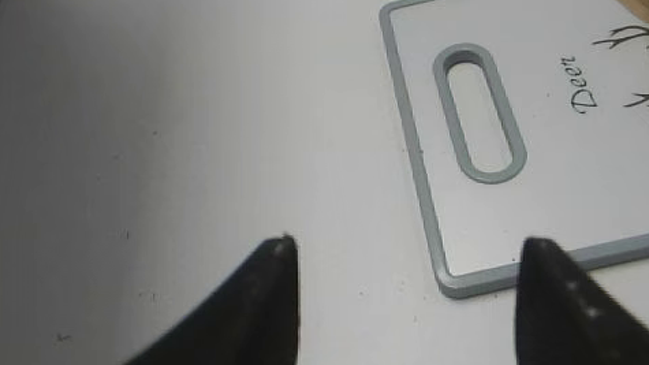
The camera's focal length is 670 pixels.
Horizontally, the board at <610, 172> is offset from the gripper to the right.
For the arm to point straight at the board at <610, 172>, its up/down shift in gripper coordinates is 0.088 metres down.
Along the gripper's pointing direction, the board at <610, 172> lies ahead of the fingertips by 0.231 metres.
